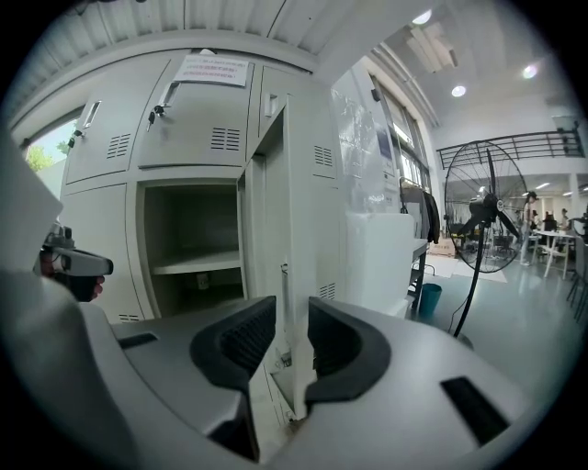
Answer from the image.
Give a pixel on a locker door, and its distance along the optical axis in cm. Write 'absent' for anything that's not in the picture.
column 294, row 184, 9.1 cm
How far is the spot at column 211, row 163 from the spot at column 420, row 213 (cm)? Leave out the unit.
211.7
Less than 43 cm between the lens and the spot at column 407, row 229?
No
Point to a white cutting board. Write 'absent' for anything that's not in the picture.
absent
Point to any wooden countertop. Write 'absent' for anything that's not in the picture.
absent
